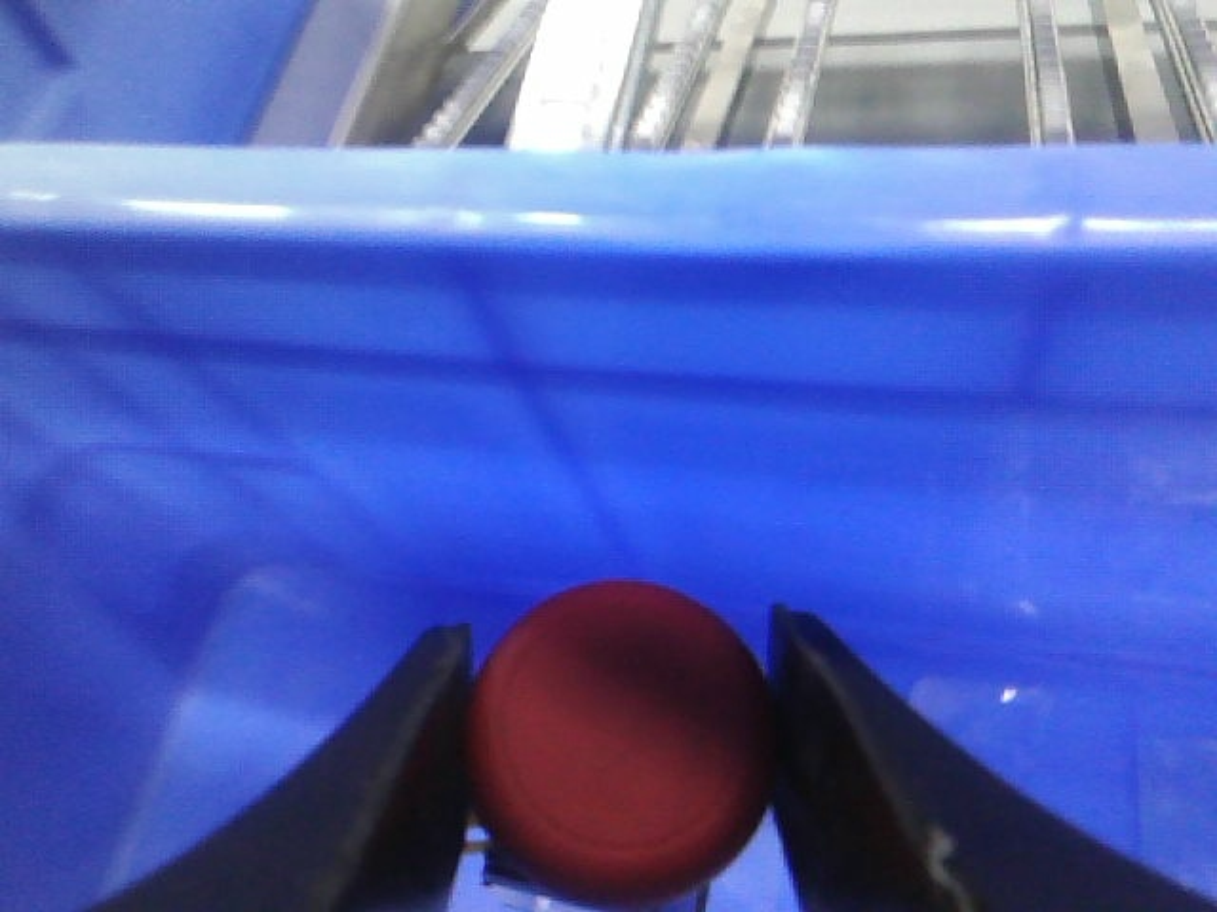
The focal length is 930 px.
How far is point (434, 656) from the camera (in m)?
0.103
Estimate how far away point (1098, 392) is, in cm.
10.4
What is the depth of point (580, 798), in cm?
9.9
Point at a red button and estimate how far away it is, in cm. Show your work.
Pixel: (622, 717)
Edge pixels: (470, 741), (772, 741)
Apparent size = 772 − 470 = 302 px
Real size ≈ 3.4 cm
Depth = focal length × real size ÷ apparent size = 930 × 3.4 ÷ 302 = 10.5 cm
